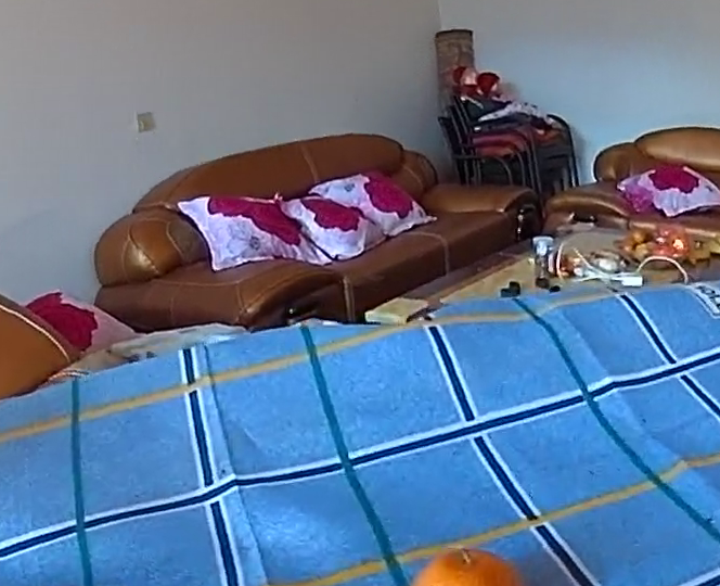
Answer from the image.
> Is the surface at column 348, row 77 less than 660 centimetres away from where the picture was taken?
yes
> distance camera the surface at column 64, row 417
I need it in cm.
The surface at column 64, row 417 sits about 38.1 centimetres away.
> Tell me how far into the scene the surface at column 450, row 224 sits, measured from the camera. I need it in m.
The surface at column 450, row 224 sits about 3.131 metres away.
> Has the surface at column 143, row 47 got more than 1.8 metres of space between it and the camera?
yes
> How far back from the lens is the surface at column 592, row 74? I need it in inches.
The camera is 157.5 inches from the surface at column 592, row 74.
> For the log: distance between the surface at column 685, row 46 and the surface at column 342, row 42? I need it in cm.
They're about 206.4 centimetres apart.
